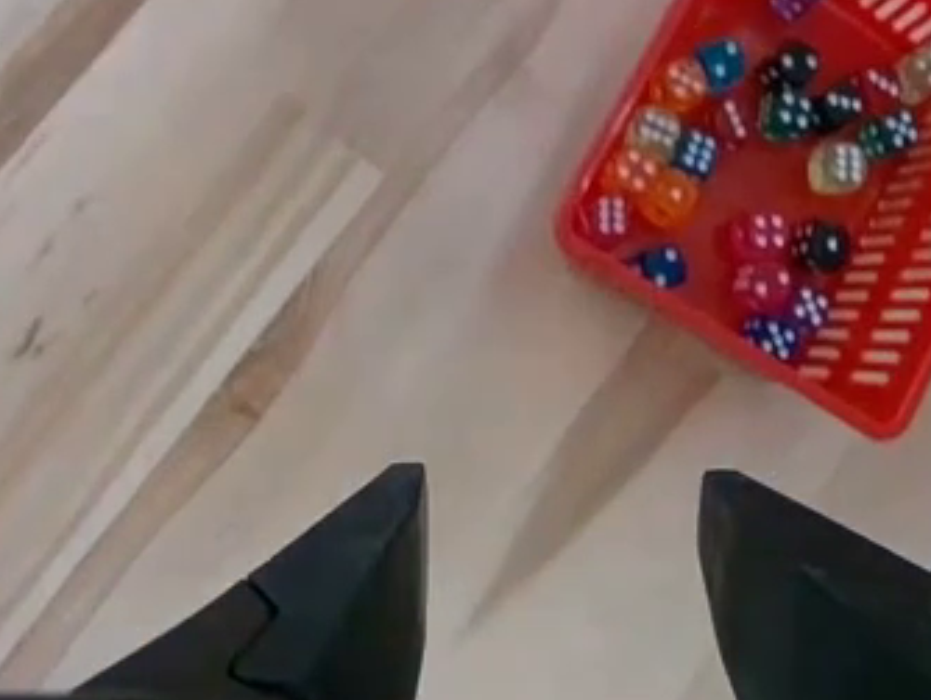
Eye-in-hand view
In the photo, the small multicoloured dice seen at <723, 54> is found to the right of the gripper.
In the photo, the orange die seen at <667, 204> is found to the right of the gripper.
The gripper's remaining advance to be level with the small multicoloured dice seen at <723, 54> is 8 inches.
